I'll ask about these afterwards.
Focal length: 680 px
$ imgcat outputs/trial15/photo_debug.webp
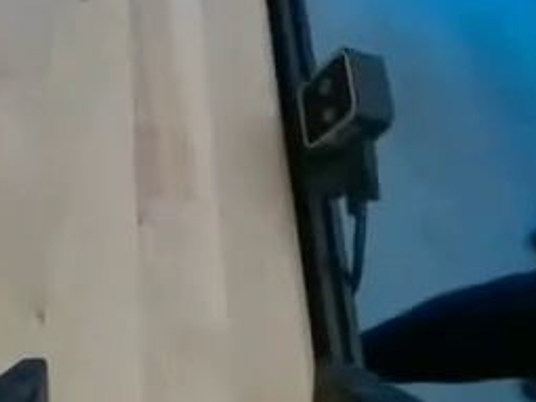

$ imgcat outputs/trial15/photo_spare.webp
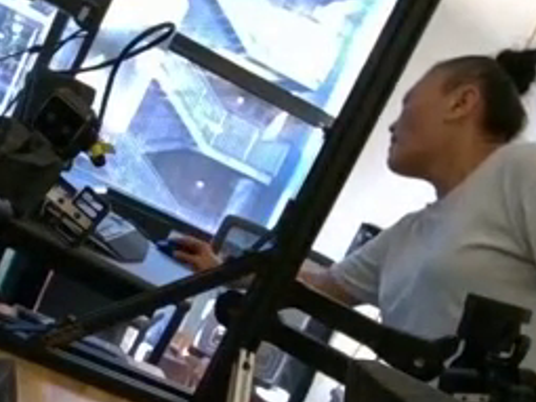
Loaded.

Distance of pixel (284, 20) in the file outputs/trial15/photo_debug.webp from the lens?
0.47 m
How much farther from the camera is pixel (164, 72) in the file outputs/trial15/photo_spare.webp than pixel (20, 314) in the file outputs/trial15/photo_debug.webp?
3.15 m
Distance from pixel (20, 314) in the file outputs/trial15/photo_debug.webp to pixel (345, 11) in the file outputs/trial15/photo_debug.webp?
1.56 m
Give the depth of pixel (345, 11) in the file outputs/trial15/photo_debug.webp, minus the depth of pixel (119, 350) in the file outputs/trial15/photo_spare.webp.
0.91 m
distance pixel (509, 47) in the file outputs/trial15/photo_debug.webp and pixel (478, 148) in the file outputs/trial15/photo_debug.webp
0.40 m
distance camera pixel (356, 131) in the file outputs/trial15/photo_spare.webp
0.82 m
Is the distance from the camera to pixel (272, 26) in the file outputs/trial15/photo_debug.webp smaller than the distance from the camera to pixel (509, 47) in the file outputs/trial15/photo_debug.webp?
Yes
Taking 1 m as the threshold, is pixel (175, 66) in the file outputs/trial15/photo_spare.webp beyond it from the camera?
Yes
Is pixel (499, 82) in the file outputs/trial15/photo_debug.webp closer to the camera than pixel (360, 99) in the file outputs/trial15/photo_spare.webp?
No
